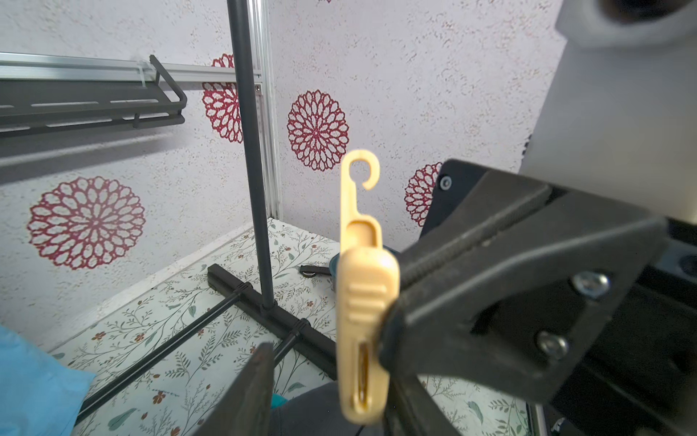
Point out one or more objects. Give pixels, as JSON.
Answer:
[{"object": "yellow-orange clothespin", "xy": [364, 302]}]

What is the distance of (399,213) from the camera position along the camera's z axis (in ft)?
2.176

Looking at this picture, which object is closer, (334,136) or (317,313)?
(317,313)

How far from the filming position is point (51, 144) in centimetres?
38.2

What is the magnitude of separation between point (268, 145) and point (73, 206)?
45.6 centimetres

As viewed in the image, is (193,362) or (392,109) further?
(392,109)

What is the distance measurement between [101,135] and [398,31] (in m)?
0.596

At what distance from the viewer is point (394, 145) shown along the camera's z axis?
23.58 inches

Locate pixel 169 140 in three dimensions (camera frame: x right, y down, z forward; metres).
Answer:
(-0.350, -0.154, 0.528)

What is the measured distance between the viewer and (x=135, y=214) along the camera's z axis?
50.4cm

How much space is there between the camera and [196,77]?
1.760 ft

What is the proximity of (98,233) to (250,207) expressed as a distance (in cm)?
35.4

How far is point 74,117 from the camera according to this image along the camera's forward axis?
32.9 cm

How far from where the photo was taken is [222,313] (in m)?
0.490

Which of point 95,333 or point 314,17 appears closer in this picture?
point 95,333

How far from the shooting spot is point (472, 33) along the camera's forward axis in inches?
17.68

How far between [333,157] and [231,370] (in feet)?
1.723

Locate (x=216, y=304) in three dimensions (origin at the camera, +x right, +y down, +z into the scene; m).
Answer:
(-0.241, 0.174, 0.511)
